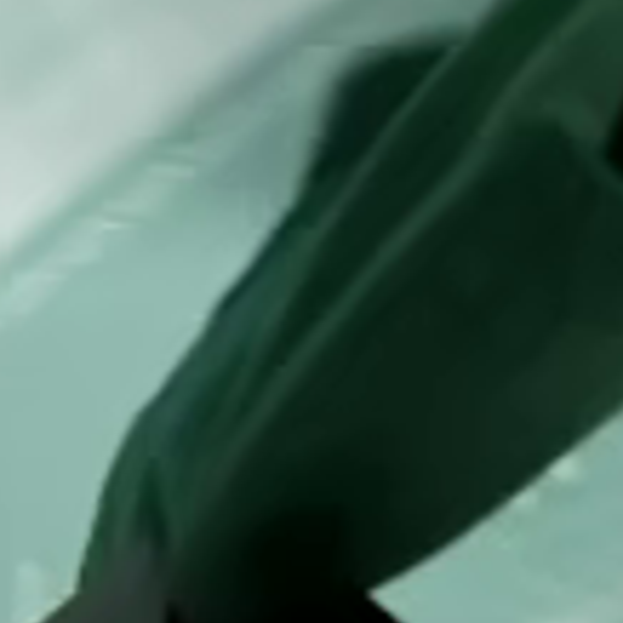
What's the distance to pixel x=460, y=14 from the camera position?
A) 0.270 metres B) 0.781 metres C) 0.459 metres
C
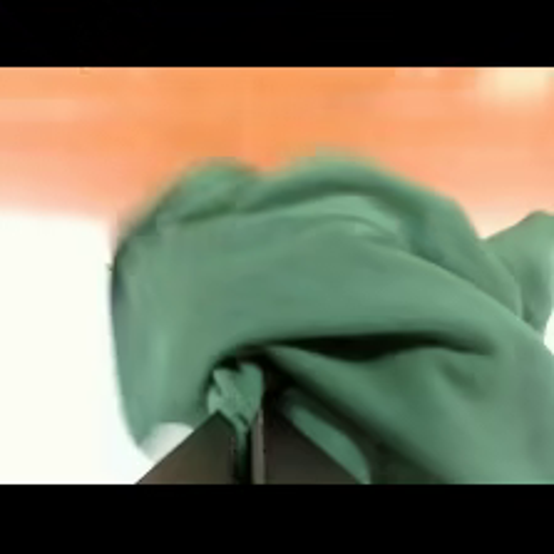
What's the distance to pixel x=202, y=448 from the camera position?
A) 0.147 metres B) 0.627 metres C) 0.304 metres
A
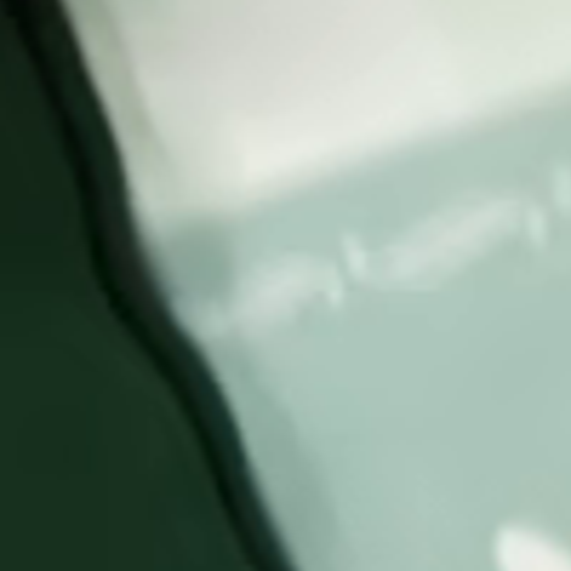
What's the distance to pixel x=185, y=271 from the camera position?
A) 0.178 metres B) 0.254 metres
B
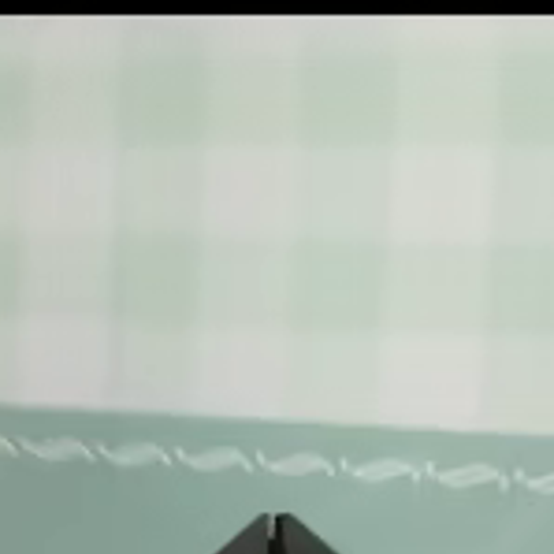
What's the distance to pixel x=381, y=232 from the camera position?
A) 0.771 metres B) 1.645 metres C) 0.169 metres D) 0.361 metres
D
